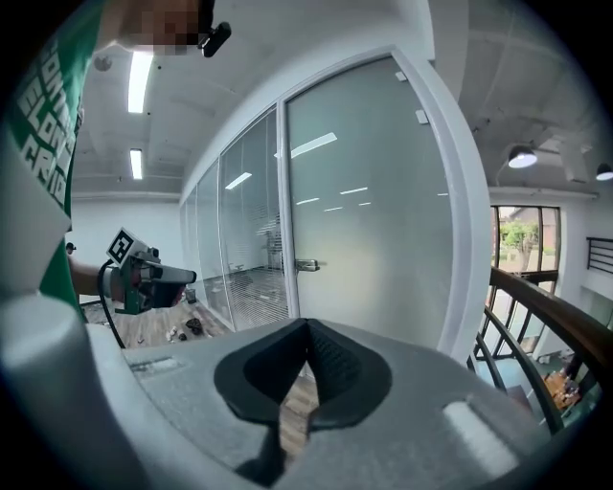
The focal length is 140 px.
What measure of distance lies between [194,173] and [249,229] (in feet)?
7.875

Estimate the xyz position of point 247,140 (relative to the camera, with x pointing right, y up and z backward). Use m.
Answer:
(-0.608, 1.044, -1.179)

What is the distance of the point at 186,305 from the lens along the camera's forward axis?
235.6 cm

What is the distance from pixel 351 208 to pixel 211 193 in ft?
6.293

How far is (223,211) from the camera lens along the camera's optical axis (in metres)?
1.498

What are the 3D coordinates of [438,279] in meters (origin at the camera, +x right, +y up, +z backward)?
(0.581, -0.155, -0.512)

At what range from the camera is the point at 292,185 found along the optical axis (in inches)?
37.20

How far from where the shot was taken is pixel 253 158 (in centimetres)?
113.5

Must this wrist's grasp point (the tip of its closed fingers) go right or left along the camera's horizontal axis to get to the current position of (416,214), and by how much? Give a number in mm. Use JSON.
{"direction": "right", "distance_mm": 489}

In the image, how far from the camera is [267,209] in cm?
106.2

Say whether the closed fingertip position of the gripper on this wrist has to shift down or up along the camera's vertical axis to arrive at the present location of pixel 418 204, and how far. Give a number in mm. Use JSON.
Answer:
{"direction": "up", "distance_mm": 239}

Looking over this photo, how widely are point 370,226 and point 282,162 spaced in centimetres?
74.4

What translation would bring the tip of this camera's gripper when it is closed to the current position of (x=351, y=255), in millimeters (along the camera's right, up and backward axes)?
(237, 1, -648)

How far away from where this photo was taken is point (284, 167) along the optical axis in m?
0.928

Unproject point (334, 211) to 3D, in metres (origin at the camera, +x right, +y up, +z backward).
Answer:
(0.144, 0.194, -0.791)

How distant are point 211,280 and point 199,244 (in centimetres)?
70.9

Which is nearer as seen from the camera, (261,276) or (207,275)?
(261,276)

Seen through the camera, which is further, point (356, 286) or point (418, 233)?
point (356, 286)

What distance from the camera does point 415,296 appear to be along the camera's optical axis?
0.576 meters

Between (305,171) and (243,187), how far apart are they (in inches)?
27.19

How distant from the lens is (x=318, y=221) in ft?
2.811

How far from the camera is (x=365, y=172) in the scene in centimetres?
67.0

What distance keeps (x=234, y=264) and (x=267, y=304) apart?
60.6 cm

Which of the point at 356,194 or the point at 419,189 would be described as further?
the point at 356,194

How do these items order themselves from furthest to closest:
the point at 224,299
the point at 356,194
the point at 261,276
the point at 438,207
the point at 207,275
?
1. the point at 207,275
2. the point at 224,299
3. the point at 261,276
4. the point at 356,194
5. the point at 438,207

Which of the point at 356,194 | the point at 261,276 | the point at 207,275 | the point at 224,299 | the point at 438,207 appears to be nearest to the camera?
the point at 438,207

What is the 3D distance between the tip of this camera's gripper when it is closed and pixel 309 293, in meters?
0.869
